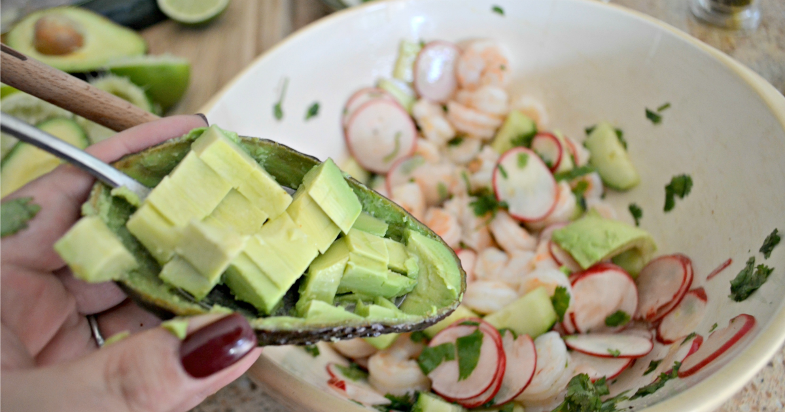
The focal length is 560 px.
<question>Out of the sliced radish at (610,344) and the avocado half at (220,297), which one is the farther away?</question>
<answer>sliced radish</answer>
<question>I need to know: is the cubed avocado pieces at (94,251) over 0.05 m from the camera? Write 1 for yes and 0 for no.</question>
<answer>1</answer>
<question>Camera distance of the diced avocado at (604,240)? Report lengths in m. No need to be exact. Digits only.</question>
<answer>0.22</answer>
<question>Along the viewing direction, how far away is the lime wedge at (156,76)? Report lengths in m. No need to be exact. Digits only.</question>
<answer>0.26</answer>
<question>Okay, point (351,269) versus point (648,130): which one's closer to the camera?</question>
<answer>point (351,269)</answer>
